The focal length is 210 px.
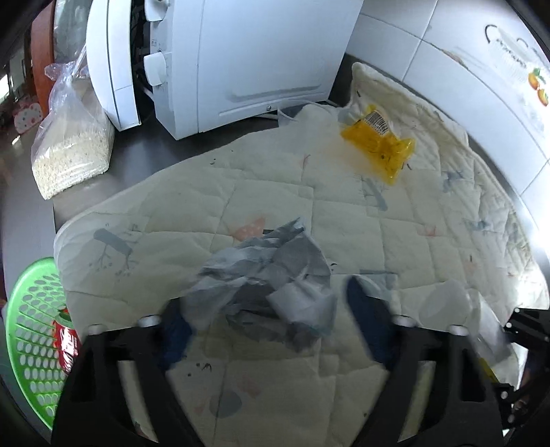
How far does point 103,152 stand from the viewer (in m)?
0.162

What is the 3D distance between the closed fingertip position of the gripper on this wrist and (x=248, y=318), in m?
0.033

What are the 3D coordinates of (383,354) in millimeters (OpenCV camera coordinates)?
(42, 52, 63)

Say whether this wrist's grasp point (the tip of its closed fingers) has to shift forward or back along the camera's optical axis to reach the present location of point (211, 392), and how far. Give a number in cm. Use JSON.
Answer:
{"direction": "back", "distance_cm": 3.5}

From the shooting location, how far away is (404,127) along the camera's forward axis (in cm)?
29.5

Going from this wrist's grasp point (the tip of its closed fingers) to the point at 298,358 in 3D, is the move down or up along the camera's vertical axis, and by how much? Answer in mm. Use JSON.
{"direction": "down", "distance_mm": 56}

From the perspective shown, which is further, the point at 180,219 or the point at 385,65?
the point at 385,65

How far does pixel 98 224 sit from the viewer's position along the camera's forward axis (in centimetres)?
13.6

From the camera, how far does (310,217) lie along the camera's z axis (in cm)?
19.1

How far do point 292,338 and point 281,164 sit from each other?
170mm

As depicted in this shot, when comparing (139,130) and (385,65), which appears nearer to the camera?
(139,130)

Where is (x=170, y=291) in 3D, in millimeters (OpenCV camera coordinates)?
(-73, 48, 128)

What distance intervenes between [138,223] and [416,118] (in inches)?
15.48

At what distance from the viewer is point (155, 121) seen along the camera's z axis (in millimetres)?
232

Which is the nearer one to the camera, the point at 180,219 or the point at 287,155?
the point at 180,219

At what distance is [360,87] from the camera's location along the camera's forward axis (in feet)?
0.994

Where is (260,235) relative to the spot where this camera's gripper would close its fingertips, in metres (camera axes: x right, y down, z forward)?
(-0.013, -0.024, 0.038)

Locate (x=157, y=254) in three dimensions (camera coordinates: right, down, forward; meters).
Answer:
(-0.089, 0.024, 0.140)

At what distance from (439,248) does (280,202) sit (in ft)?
0.691

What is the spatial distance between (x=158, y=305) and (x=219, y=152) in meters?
0.165

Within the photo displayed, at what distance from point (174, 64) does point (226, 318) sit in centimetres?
21.2

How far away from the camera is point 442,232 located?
22.8cm

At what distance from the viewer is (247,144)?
0.763ft

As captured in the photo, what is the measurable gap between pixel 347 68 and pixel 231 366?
19.05 inches

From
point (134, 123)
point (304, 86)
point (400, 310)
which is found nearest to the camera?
point (400, 310)

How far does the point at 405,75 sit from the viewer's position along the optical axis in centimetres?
27.0

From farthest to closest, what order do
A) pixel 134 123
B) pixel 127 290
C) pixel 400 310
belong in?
pixel 134 123
pixel 400 310
pixel 127 290
